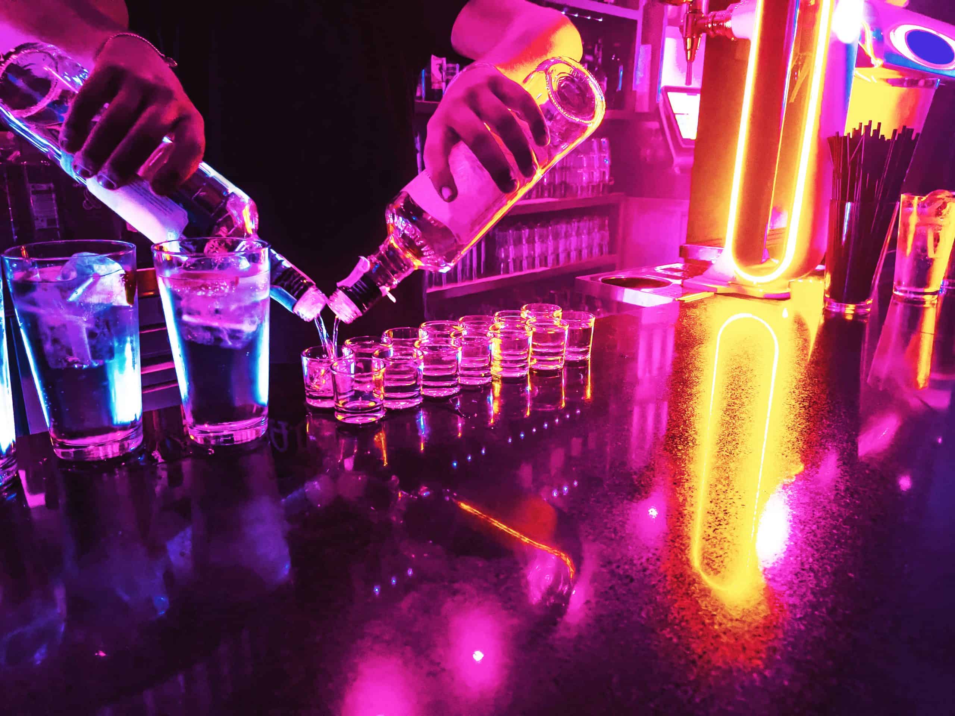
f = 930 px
Input: What width must the gripper clear to close on the clear vodka bottle at x=476, y=197 (cm)? Roughly is fine. Say it as you would aloud.
Output: Seven centimetres
Input: camera to the glass with ice cube at x=218, y=333 distance pls
[cm] Roughly is fine. Say it as you would aloud.
Output: Fifty-eight centimetres
Input: Give me a length estimate for the glass with ice cube at x=218, y=333. [cm] Roughly is fine. Say it as you would aloud.
Output: Thirteen centimetres
Input: Estimate the physical length of the clear vodka bottle at x=476, y=197 from the picture. [cm] Roughly is fine. Say it as you would aloud.
Output: Thirty centimetres
